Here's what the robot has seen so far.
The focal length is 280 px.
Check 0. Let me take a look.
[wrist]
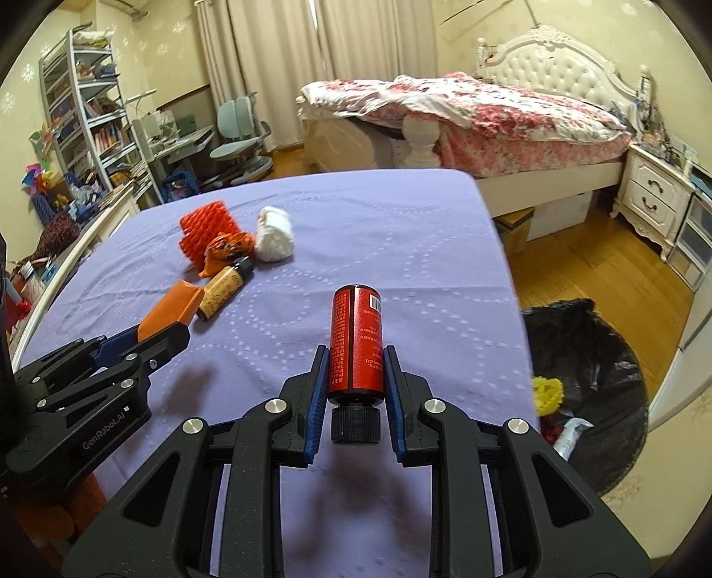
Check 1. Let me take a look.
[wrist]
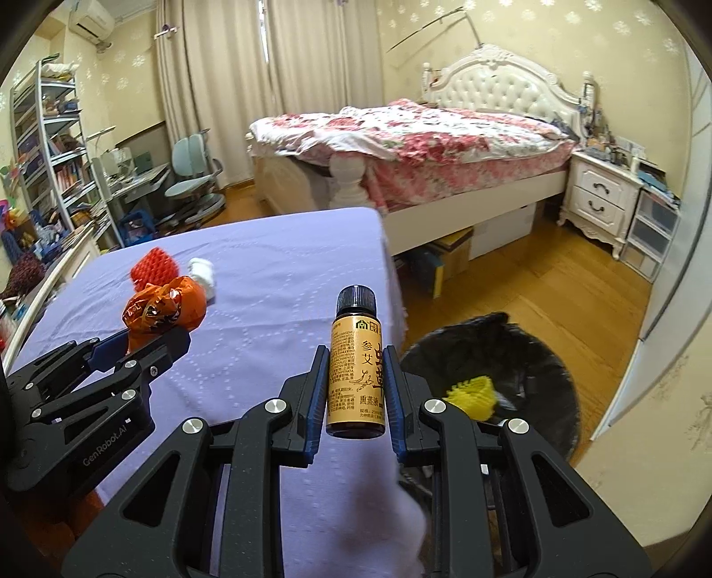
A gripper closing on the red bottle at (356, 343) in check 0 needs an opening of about 2.2 centimeters.
